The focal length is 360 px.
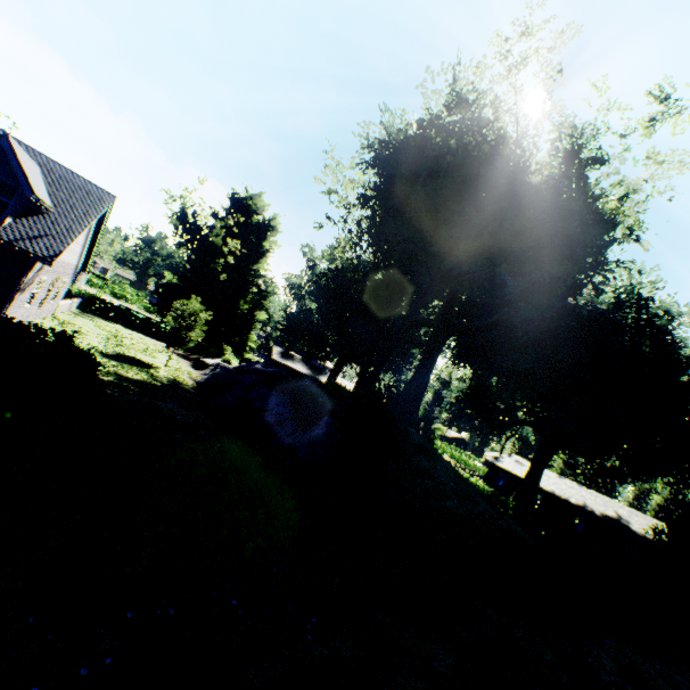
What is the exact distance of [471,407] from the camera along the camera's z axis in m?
44.8

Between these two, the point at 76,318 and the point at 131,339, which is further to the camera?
the point at 131,339

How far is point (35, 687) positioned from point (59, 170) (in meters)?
21.9

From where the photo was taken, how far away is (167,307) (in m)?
48.9

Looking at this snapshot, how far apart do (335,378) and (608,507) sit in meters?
41.2

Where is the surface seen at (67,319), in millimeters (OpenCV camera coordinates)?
(-18480, -1696, 24556)

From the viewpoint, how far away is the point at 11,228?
574 inches

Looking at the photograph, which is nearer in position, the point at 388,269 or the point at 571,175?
the point at 571,175

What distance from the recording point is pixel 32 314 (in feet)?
60.9

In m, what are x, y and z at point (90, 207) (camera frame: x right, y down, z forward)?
(-12.54, -6.76, 18.12)

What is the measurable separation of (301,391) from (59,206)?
14.7m

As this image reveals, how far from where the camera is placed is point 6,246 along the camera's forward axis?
46.1ft

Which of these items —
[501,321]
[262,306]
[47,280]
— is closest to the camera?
[47,280]

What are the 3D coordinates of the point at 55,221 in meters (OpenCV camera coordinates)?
(-12.74, -5.43, 16.19)

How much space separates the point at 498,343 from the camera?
33.2m

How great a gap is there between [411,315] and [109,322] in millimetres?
26693

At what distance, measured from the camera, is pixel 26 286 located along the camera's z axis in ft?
50.0

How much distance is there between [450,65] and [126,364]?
31659mm

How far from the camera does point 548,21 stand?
16806 millimetres

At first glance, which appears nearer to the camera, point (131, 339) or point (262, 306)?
point (131, 339)

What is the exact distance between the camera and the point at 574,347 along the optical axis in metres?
29.3

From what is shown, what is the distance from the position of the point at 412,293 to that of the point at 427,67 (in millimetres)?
18833

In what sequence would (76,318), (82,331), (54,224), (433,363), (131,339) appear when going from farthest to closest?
(433,363), (131,339), (76,318), (82,331), (54,224)
